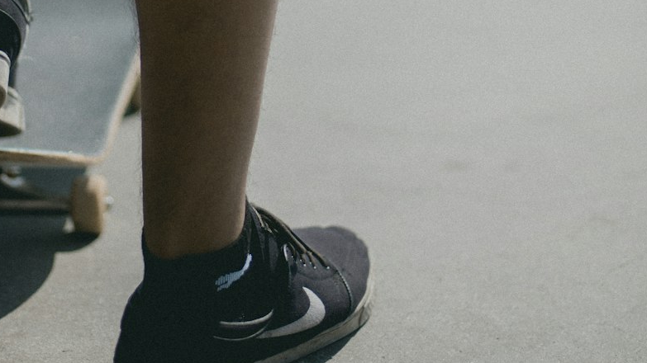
[request] Which is at less depth: the black sneaker seen at (x=238, y=312) or the skateboard?
A) the black sneaker
B) the skateboard
[reply] A) the black sneaker
